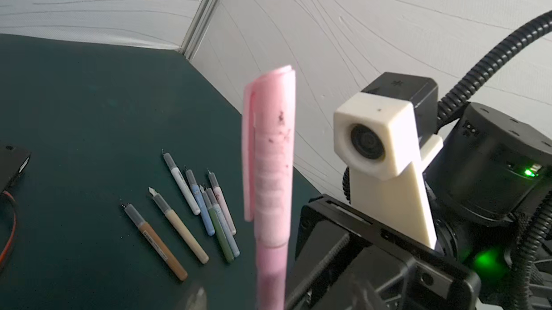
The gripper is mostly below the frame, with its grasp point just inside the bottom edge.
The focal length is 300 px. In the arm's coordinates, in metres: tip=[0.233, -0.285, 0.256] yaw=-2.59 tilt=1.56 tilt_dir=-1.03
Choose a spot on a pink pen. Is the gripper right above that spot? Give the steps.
Pink pen: pixel (268, 95)
Where the gripper would land: below the picture
Error right in the picture ≈ -0.031 m
Error up in the picture ≈ 0.022 m
Picture right, in the arm's axes = (cos(yaw), sin(yaw)) = (cos(-2.59), sin(-2.59)) = (-0.852, -0.524)
Picture up, in the arm's axes = (-sin(yaw), cos(yaw)) = (0.524, -0.852)
Move = error right × picture right + error up × picture up = -0.031 × (-0.852, -0.524) + 0.022 × (0.524, -0.852) = (0.038, -0.002) m
Goal = tip + move = (0.233, -0.285) + (0.038, -0.002) = (0.271, -0.287) m
Distance to move = √(0.038² + (-0.002)²) = 0.038 m
Lined up (within 0.02 m)? 0.038 ≥ 0.02, so no
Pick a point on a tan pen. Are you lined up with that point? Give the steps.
Tan pen: pixel (146, 231)
Where the gripper would land: below the picture
Error right in the picture ≈ -0.034 m
Error up in the picture ≈ 0.211 m
Picture right, in the arm's axes = (cos(yaw), sin(yaw)) = (cos(-2.59), sin(-2.59)) = (-0.852, -0.524)
Picture up, in the arm's axes = (-sin(yaw), cos(yaw)) = (0.524, -0.852)
Move = error right × picture right + error up × picture up = -0.034 × (-0.852, -0.524) + 0.211 × (0.524, -0.852) = (0.140, -0.162) m
Goal = tip + move = (0.233, -0.285) + (0.140, -0.162) = (0.373, -0.447) m
Distance to move = √(0.140² + (-0.162)²) = 0.214 m
Lined up (within 0.02 m)? 0.214 ≥ 0.02, so no
